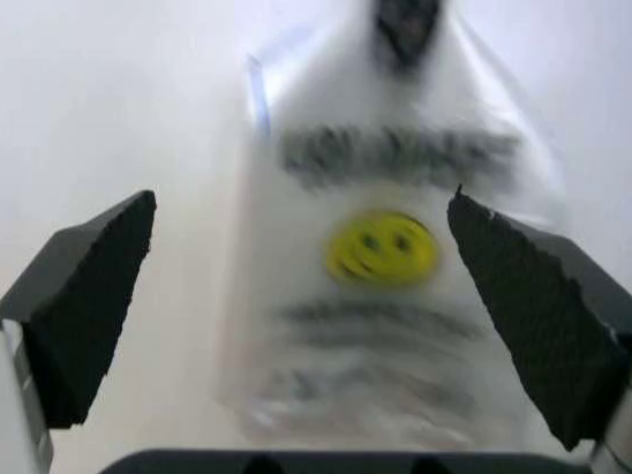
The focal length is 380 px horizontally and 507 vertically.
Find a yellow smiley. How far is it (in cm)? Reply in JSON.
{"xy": [384, 248], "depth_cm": 41.0}
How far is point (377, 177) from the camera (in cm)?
39.5
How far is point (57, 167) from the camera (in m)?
0.377
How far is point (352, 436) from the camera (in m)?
0.461
